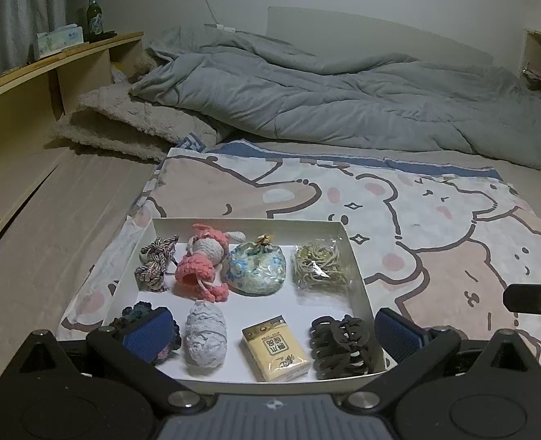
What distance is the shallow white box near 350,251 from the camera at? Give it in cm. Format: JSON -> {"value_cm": 43.5}
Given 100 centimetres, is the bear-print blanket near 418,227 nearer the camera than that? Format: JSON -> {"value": true}
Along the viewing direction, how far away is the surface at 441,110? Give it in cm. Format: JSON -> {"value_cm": 87.7}
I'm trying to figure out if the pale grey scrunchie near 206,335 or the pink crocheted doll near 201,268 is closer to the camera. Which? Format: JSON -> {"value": "pale grey scrunchie"}
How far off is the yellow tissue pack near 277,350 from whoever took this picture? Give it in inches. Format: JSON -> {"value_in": 12.4}
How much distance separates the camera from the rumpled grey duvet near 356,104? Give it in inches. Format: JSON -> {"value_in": 34.7}
